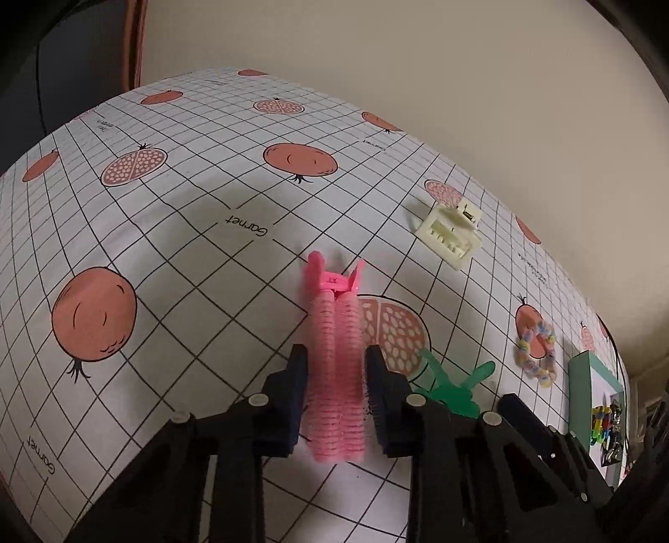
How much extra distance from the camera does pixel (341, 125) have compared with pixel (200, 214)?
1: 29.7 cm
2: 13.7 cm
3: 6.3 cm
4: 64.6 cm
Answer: 2
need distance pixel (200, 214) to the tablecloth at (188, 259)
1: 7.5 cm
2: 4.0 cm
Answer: 2
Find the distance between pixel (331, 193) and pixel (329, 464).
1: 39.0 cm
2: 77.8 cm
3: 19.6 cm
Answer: 3
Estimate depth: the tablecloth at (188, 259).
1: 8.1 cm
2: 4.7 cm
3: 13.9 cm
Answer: 3
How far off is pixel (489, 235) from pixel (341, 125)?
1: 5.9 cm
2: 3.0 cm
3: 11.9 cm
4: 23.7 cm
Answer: 4
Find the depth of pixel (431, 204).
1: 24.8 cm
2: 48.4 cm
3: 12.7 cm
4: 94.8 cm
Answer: 1
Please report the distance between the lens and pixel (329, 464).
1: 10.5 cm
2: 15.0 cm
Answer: 1
